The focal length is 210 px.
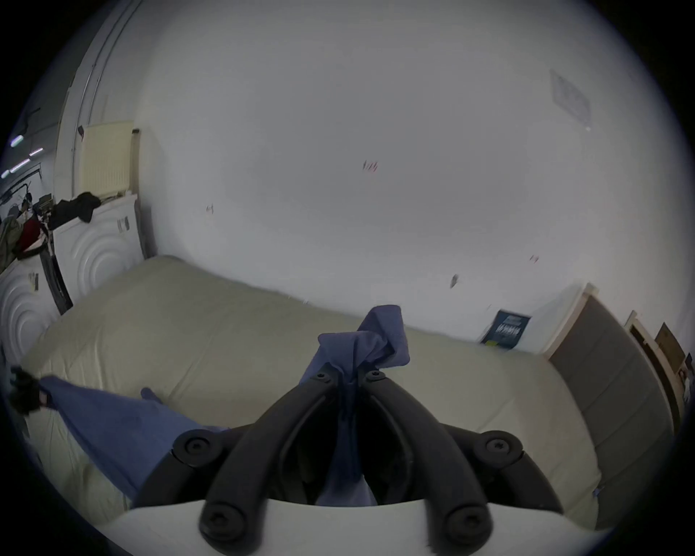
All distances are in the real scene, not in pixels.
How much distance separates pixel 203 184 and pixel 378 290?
83.4cm

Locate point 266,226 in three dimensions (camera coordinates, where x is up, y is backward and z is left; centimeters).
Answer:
(18.4, -67.4, 28.6)

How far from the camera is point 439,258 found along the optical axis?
58.5 cm

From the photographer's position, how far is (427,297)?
642 mm

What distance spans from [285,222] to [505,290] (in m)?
0.787

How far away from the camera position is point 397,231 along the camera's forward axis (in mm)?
584

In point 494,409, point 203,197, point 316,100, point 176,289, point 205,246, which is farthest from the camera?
point 205,246

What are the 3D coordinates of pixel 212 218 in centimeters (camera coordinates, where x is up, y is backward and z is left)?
(25.1, -72.5, 57.0)

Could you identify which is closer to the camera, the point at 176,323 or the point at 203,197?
the point at 176,323

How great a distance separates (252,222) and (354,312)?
491 mm

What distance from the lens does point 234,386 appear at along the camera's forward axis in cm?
37.1

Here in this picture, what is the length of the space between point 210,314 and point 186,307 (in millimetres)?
103

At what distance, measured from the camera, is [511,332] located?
61.7 centimetres

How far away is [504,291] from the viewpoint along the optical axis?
571mm

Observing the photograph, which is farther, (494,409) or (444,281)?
(444,281)

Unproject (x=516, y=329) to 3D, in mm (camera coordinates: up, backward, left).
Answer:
(-201, -609, -657)

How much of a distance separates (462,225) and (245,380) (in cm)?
69.7

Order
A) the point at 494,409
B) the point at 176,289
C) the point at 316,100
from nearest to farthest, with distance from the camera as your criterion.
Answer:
the point at 494,409
the point at 316,100
the point at 176,289

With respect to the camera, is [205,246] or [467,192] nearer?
[467,192]

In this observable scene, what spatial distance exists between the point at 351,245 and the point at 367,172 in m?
0.225

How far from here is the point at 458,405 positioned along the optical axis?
0.392 meters

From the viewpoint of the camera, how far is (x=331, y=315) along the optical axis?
2.174ft

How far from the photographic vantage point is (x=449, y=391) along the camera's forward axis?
0.433m
